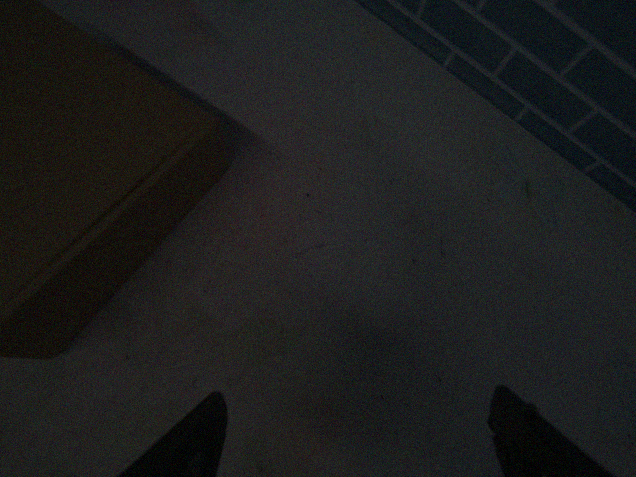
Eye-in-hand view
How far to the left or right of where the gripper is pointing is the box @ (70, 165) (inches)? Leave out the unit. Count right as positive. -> -5.9
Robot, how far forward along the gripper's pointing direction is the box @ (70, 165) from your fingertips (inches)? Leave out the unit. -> 3.2
